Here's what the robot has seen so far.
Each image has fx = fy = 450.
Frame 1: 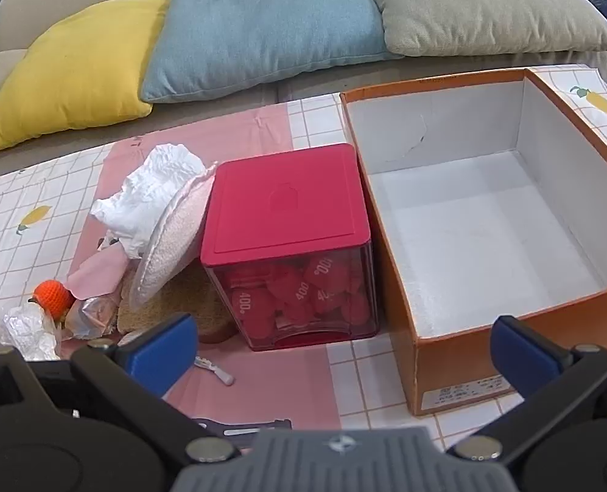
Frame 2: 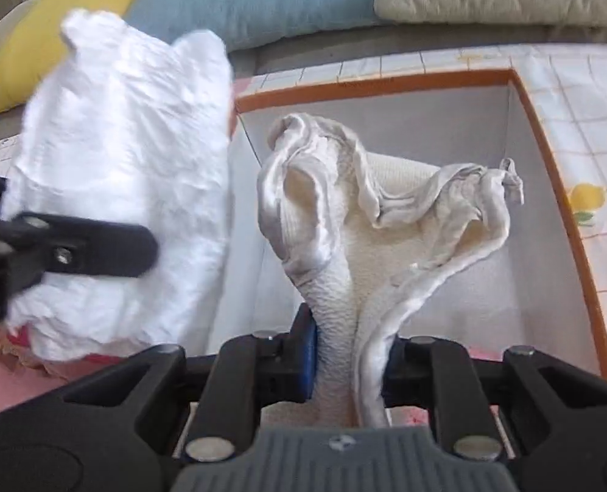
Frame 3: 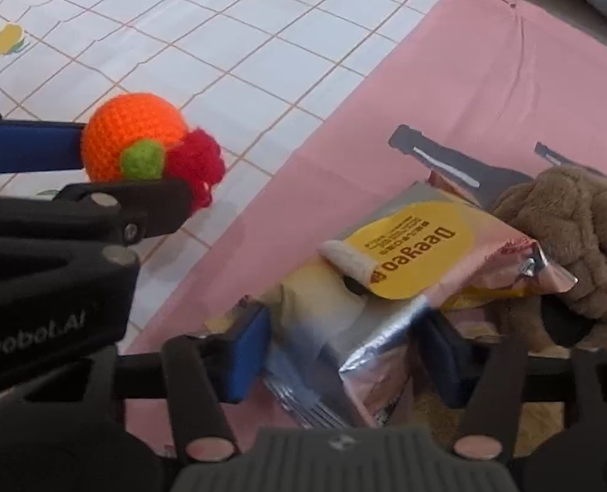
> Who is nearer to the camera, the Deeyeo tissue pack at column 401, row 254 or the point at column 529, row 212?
Deeyeo tissue pack at column 401, row 254
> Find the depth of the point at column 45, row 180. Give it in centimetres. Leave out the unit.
21
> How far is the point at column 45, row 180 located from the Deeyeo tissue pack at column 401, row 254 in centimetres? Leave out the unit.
19
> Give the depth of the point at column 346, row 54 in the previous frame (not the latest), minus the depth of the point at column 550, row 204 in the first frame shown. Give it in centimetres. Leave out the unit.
14
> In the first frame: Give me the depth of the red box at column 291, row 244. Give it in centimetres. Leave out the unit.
31
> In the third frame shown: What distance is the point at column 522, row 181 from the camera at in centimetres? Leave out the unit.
23
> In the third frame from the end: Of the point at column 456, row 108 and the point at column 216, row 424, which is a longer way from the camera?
point at column 456, row 108
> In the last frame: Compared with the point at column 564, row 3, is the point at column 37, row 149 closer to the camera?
yes
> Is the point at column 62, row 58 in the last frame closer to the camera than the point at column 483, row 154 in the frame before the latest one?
yes
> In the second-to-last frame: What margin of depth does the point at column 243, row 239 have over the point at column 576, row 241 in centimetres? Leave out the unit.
15
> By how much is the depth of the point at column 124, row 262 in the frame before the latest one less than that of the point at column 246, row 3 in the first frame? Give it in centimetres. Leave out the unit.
60
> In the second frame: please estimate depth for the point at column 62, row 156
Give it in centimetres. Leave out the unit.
12
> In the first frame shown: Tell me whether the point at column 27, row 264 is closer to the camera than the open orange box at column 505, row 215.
no
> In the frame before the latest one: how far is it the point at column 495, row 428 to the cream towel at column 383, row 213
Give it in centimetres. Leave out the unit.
9
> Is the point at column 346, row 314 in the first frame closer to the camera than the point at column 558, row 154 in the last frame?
no
